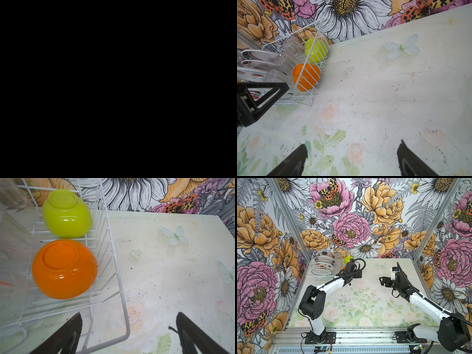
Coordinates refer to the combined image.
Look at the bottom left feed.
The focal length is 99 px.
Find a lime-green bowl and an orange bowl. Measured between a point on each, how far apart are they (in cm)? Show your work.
Lime-green bowl: pixel (67, 214), depth ≈ 21.5 cm
Orange bowl: pixel (64, 269), depth ≈ 16.1 cm
Difference in the image plane ≈ 11.2 cm
Depth difference = 21.5 - 16.1 = 5.4 cm
Distance = sqrt(difference in the image plane^2 + depth difference^2) = sqrt(11.2^2 + 5.4^2) = 12.4 cm
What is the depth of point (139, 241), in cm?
32.5
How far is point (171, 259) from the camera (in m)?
0.326
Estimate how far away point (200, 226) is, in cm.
44.4
